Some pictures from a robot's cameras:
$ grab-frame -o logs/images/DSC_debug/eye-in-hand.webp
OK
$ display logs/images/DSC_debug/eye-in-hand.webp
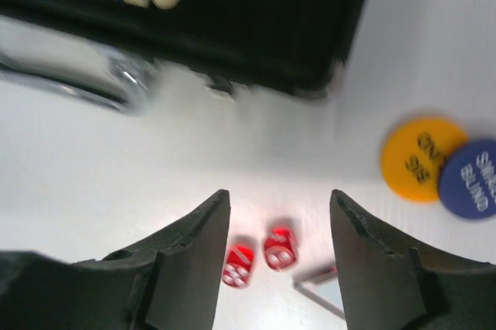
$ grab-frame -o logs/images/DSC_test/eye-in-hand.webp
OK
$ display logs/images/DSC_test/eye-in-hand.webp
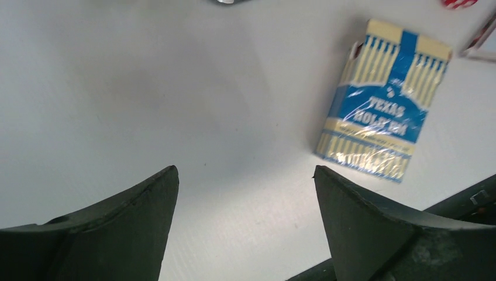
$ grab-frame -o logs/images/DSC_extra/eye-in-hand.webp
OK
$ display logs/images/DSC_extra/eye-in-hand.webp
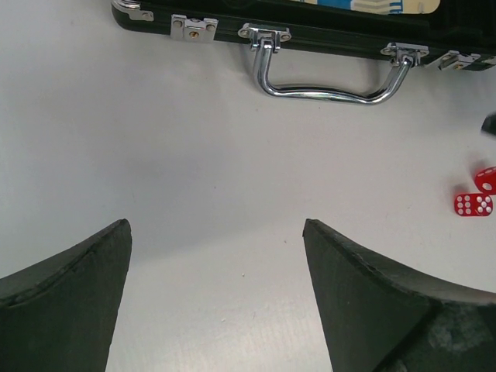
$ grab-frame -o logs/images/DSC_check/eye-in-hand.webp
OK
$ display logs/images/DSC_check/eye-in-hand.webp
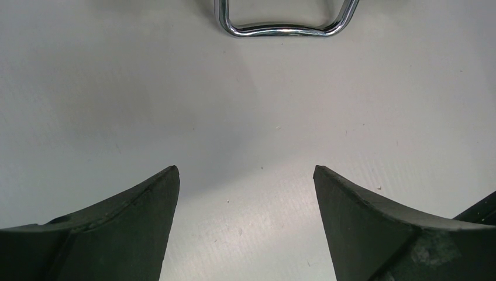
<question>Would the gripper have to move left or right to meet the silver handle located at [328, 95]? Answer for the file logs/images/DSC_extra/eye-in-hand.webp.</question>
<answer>right</answer>
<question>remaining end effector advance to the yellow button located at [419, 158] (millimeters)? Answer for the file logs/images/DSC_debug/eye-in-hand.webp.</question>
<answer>24mm</answer>
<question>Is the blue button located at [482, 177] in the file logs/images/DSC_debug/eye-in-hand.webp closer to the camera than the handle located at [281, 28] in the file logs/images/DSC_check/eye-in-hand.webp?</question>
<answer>yes</answer>
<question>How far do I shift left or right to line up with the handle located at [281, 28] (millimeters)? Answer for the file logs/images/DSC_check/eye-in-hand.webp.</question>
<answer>right by 28mm</answer>
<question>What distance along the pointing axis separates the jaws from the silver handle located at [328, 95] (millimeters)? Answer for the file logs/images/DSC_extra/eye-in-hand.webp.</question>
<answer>129mm</answer>
